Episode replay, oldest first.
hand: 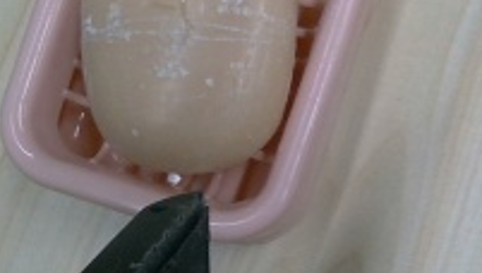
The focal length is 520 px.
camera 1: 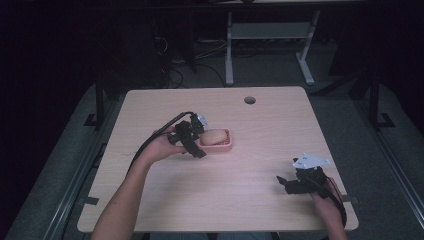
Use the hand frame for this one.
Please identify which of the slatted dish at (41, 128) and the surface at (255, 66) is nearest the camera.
The surface at (255, 66)

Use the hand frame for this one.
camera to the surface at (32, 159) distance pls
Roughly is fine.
6 inches

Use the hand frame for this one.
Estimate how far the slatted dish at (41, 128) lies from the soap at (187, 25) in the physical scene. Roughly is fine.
2 inches

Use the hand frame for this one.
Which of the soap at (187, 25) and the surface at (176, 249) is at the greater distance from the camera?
The soap at (187, 25)

